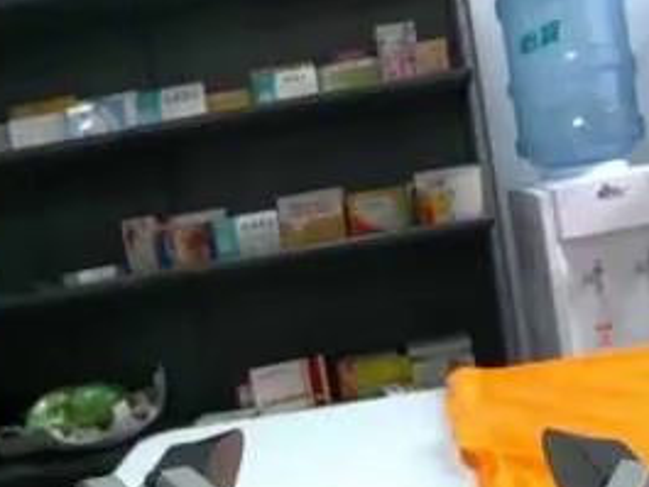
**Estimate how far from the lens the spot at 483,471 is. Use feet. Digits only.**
1.5

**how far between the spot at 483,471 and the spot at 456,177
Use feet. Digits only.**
4.0

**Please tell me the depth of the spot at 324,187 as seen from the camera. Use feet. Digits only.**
6.3

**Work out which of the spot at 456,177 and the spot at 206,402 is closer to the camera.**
spot at 456,177

